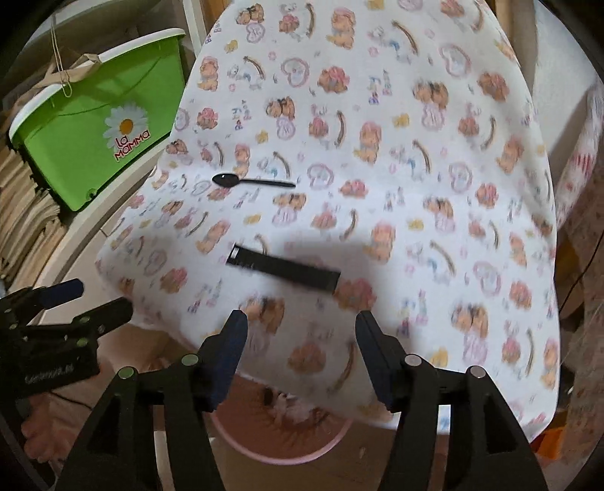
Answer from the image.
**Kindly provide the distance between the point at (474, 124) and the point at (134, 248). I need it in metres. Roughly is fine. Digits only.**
0.41

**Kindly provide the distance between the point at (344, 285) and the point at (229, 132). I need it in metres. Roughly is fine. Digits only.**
0.24

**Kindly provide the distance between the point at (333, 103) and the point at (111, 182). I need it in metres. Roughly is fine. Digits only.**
0.46

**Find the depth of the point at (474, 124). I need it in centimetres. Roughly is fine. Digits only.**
16

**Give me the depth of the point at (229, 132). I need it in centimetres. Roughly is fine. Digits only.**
26

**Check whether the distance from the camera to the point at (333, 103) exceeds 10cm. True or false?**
true

